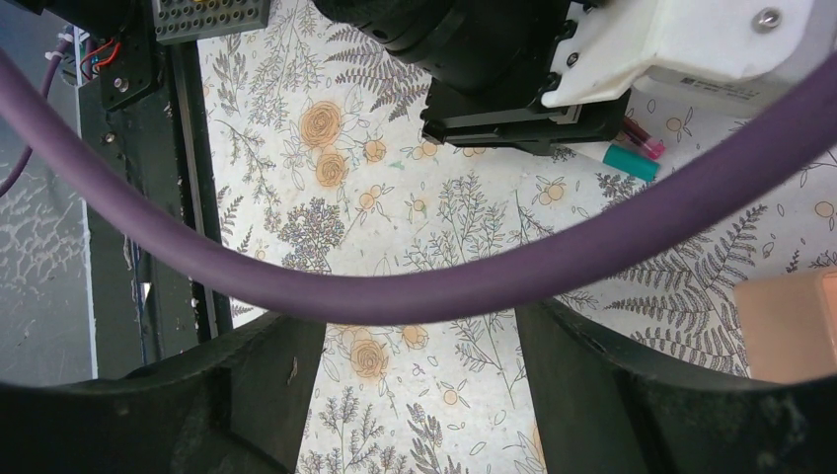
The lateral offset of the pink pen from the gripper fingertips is 139 mm to the right.
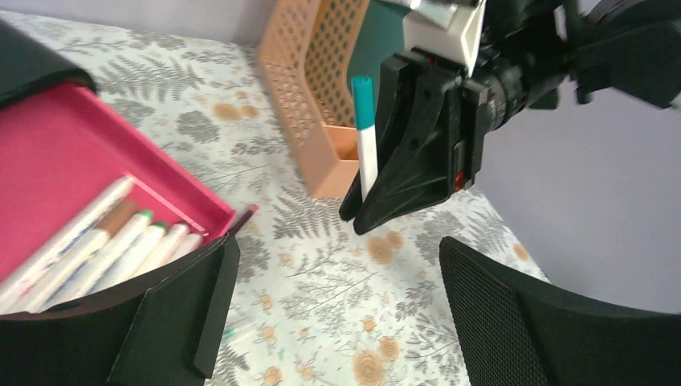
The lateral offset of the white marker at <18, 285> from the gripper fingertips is 179 mm to the left.
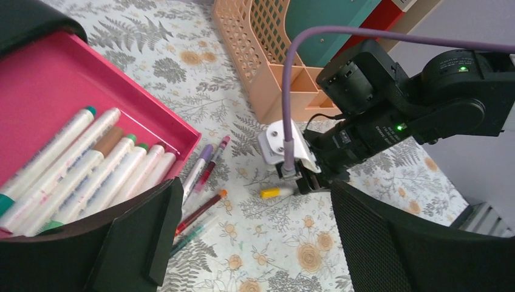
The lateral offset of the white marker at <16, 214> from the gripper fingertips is 161 mm to the left.
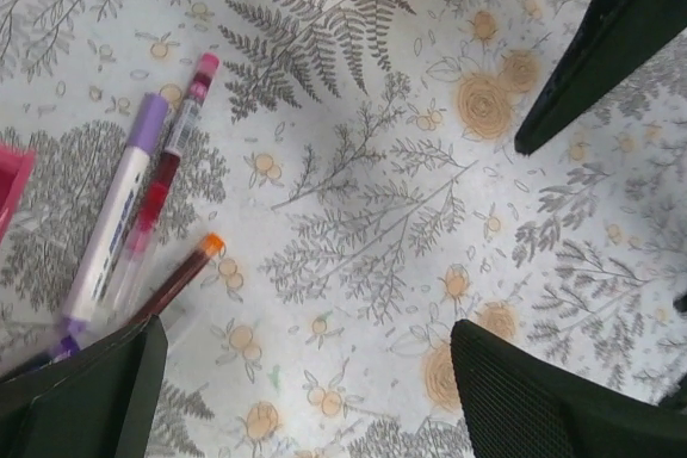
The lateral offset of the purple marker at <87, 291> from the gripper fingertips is 102 mm to the left.
